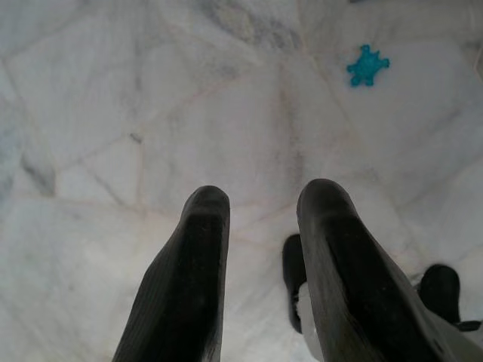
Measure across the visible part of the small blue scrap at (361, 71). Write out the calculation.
Actual size ~ 9.1 cm
Edge pixels: (351, 84), (379, 51)
Size in pixels = sqrt((379 - 351)**2 + (84 - 51)**2) = 43 px
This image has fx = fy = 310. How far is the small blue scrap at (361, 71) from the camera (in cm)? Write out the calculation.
Depth = focal length * actual size / size in pixels = 310 * 9.1 / 43 = 65.6 cm
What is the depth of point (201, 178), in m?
0.668
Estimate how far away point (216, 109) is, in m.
0.678
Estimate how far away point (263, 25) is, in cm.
68.9
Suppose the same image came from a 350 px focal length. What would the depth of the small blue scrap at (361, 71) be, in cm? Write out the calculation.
Depth = focal length * actual size / size in pixels = 350 * 9.1 / 43 = 74.1 cm
